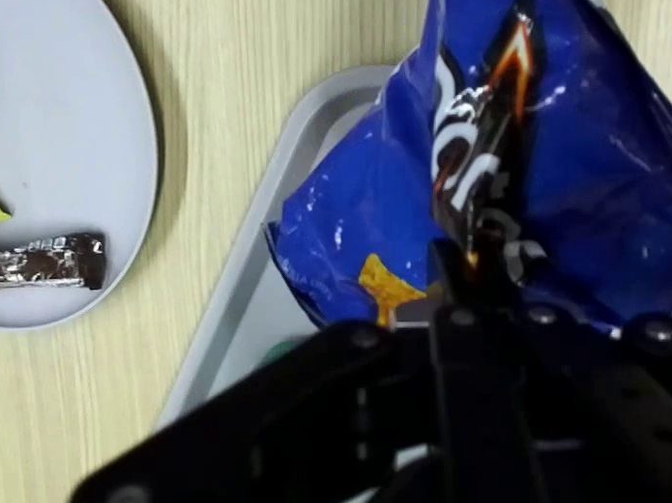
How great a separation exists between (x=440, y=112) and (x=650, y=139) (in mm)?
43

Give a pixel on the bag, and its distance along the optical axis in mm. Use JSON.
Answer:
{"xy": [590, 140], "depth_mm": 141}

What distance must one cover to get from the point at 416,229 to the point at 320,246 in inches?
1.31

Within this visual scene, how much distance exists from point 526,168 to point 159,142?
31.6cm

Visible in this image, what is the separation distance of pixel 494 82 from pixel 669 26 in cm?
23.5

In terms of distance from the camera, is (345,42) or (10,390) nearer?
(345,42)

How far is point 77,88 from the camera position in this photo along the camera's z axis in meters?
0.420

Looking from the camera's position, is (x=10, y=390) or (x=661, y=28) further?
(x=10, y=390)

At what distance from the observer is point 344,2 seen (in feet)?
1.210

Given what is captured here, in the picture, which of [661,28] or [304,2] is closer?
[661,28]

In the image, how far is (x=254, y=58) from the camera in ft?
1.282

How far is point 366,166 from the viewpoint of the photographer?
0.601 feet

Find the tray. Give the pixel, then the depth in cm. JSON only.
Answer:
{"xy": [236, 276], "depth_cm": 42.4}

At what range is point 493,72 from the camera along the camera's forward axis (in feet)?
0.474

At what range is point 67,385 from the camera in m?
0.493

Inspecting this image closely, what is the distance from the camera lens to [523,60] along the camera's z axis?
14.1 centimetres

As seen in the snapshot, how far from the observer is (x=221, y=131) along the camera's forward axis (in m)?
0.409

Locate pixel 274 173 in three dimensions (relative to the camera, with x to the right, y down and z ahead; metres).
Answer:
(-0.035, -0.044, 0.396)

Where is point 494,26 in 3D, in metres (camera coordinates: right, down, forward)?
(0.033, -0.046, 0.144)
